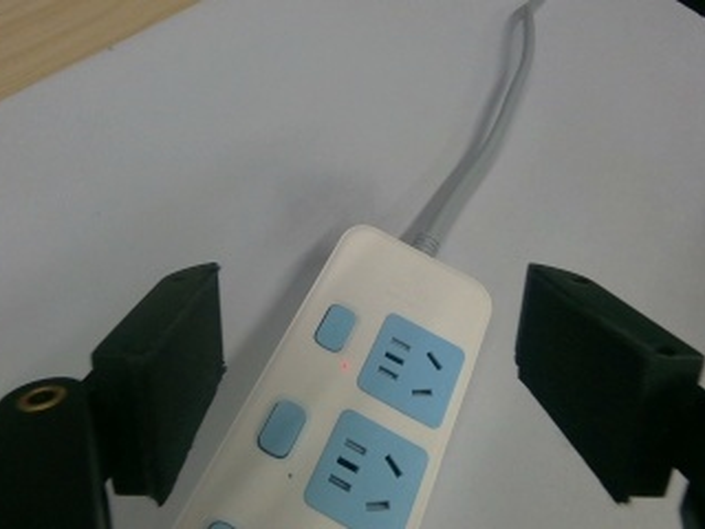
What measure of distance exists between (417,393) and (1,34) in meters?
0.310

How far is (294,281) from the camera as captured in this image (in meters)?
0.220

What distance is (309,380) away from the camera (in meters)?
0.171

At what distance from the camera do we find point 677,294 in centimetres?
26.9

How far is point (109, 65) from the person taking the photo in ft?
0.829

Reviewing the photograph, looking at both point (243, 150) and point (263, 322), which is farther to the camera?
point (243, 150)

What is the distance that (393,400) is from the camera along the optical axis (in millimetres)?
174

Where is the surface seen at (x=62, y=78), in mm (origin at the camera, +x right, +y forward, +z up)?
(-152, 242, 98)

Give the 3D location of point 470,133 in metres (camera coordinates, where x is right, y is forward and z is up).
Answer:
(0.070, 0.289, 0.078)

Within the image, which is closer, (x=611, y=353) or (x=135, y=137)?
(x=611, y=353)

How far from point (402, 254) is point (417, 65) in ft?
0.527

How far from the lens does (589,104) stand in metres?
0.326

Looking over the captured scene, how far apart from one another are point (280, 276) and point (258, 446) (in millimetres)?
83

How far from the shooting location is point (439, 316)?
19.4cm

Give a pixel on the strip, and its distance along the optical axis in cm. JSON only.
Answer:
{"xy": [369, 406], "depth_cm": 17.1}

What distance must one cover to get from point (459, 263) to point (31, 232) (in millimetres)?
200

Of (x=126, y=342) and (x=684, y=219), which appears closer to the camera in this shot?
(x=126, y=342)

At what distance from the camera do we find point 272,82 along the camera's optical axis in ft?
0.891
